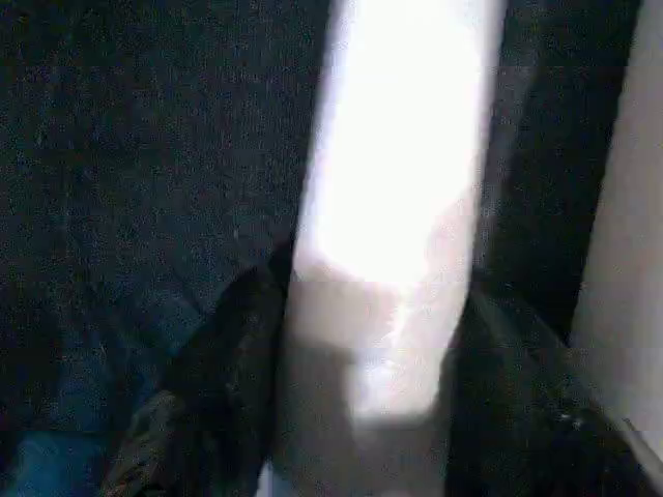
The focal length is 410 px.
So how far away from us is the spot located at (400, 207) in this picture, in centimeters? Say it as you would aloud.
Eight centimetres.
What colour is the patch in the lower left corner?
Dark blue
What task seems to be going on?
The gripper seems to be reaching around or holding a long upright object.
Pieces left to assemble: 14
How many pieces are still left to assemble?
14 pieces
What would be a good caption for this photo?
A blurry close-up of a long, brightly lit bar between dark gripper fingers.
